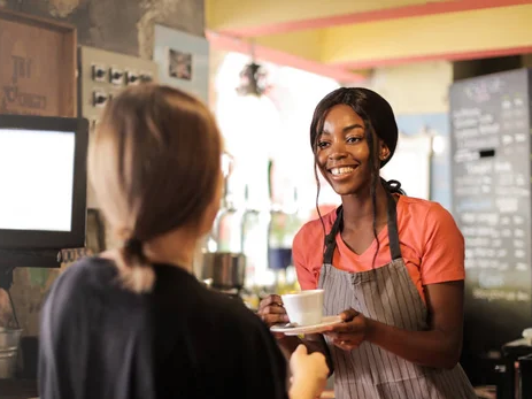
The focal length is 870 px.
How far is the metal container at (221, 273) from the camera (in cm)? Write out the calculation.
Opposite edges: (202, 271), (245, 270)
True size ≈ 26.5 cm
Size in the image = √((245 − 202)² + (271 − 270)²) = 43 px
Distance = focal length × true size / size in the image = 870 × 26.5 / 43 = 536.2 cm
